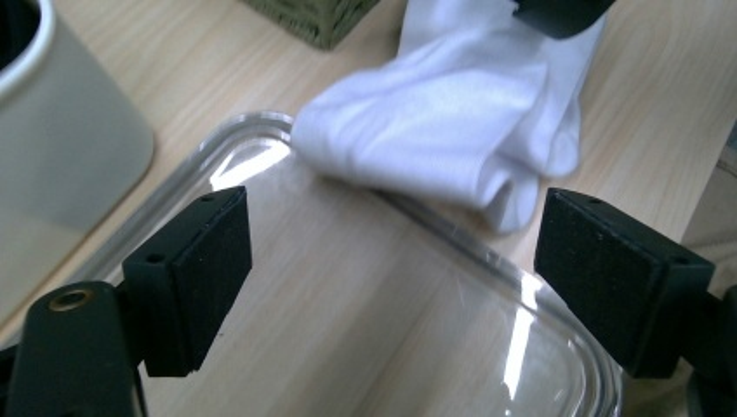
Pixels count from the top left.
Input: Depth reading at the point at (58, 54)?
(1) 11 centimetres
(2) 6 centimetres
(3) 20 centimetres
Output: 1
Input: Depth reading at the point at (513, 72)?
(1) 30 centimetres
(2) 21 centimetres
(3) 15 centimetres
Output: 3
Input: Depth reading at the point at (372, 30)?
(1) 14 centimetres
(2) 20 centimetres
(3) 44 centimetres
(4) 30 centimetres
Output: 2
